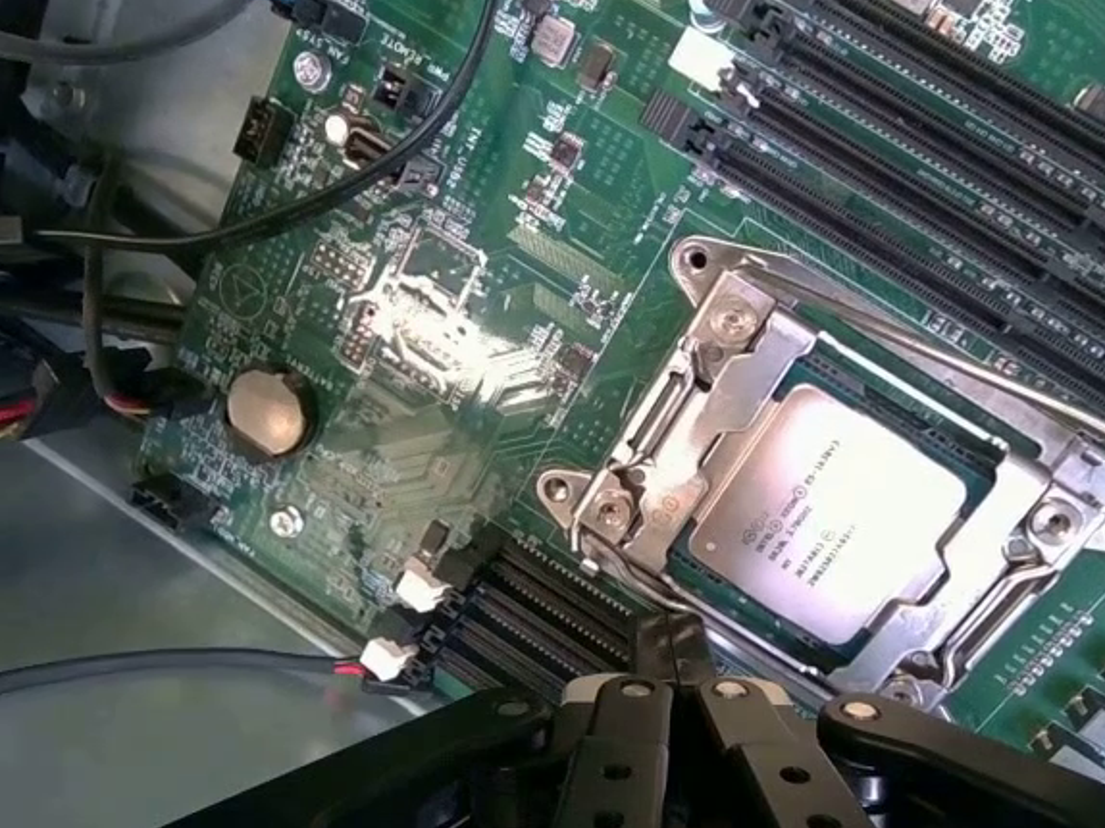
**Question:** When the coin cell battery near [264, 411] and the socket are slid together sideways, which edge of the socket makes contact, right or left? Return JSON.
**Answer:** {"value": "left"}

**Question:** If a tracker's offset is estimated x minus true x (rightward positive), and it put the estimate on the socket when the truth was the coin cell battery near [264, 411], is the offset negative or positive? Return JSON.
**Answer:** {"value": "positive"}

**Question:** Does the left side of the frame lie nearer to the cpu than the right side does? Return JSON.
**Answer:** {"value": "no"}

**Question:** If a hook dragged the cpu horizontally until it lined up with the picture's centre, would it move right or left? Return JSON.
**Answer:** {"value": "left"}

